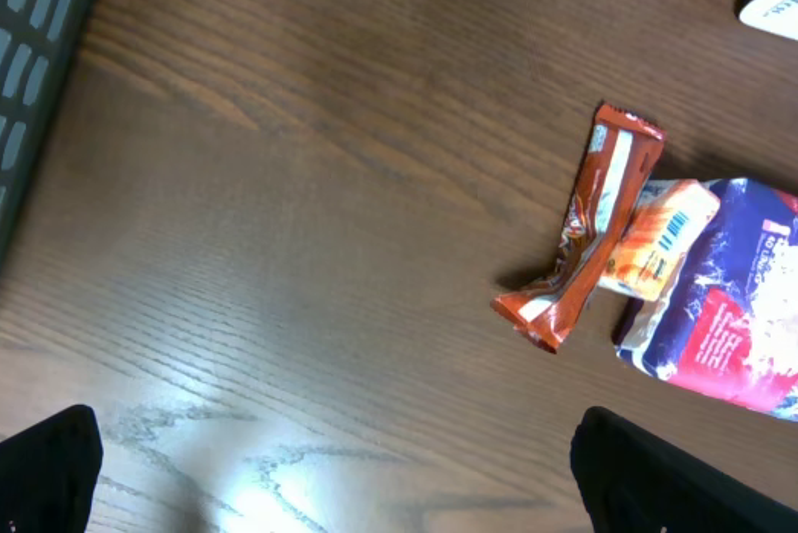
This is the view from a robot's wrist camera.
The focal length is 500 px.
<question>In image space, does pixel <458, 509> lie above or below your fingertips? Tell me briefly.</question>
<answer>In the photo, pixel <458, 509> is below the fingertips.</answer>
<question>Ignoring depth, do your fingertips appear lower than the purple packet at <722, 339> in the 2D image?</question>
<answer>Yes.</answer>
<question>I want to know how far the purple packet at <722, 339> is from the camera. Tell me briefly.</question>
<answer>It's 29.8 cm away.</answer>
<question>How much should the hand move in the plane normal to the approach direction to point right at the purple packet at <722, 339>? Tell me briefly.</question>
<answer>Move the gripper 23.6 cm right and 10.3 cm down.</answer>
